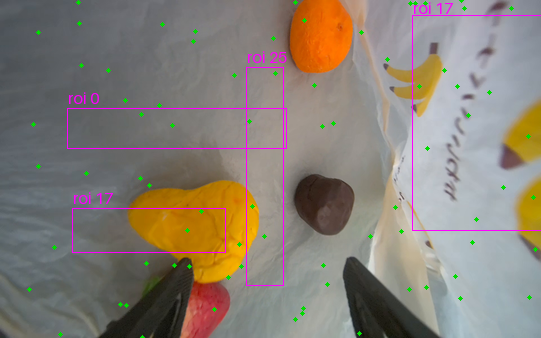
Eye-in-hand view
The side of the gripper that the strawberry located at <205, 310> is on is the left.
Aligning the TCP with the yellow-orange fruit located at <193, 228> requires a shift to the left.
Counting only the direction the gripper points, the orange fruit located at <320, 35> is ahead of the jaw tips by 113 mm.
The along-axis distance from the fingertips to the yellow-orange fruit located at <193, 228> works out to 23 mm.
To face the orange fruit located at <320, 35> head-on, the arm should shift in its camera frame up.
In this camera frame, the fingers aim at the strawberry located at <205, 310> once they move down.
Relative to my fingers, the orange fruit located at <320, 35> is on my right.
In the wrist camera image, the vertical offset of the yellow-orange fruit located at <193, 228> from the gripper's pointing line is 7 mm up.
